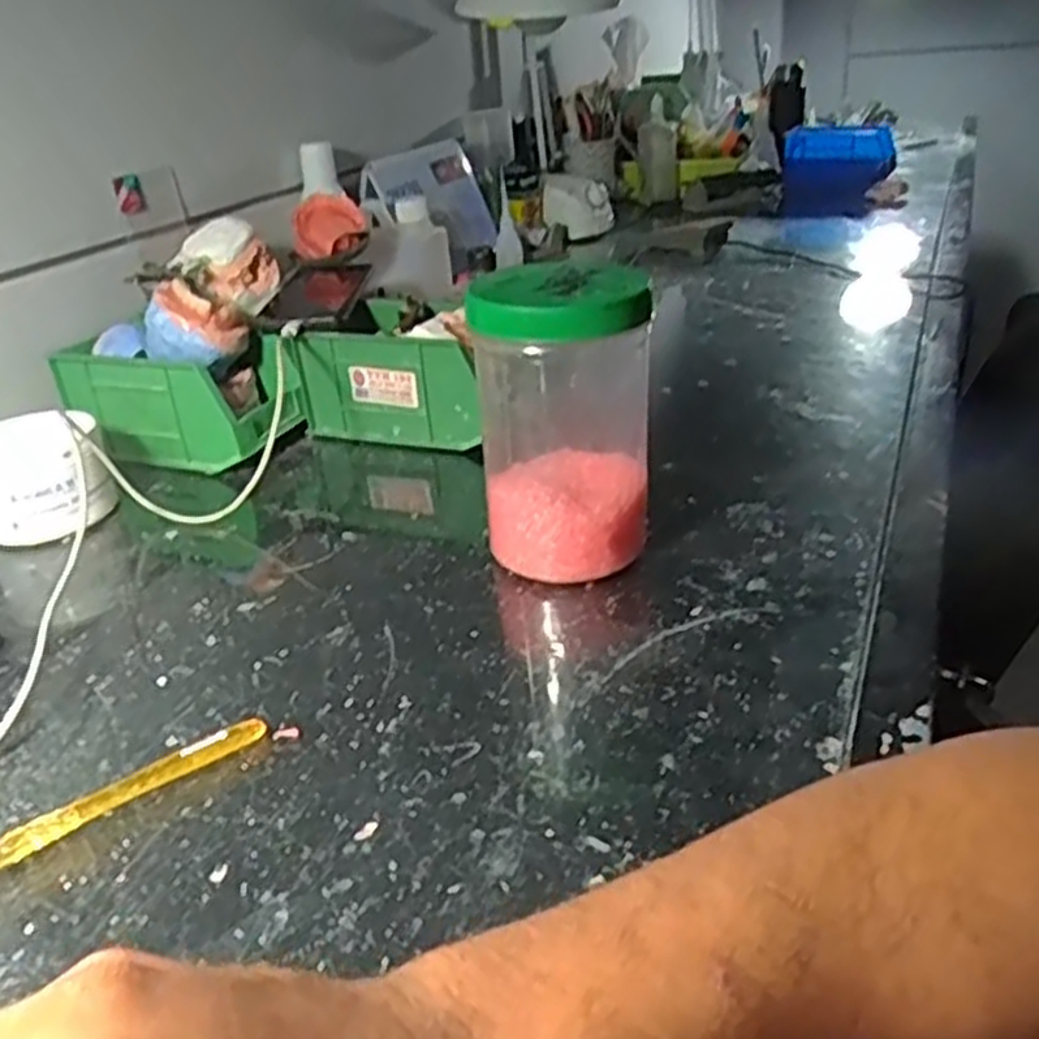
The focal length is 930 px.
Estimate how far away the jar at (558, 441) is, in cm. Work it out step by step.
Endpoints: (554, 262), (588, 582)
Actual size ≈ 17.9 cm
Apparent size = sqrt((588 - 554)^2 + (582 - 262)^2) = 322 px
Depth = focal length * actual size / apparent size = 930 * 17.9 / 322 = 51.7 cm
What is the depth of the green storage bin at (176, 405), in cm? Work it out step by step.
Endpoints: (61, 403), (303, 397)
Actual size ≈ 18.9 cm
Apparent size = sqrt((303 - 61)^2 + (403 - 397)^2) = 242 px
Depth = focal length * actual size / apparent size = 930 * 18.9 / 242 = 72.6 cm
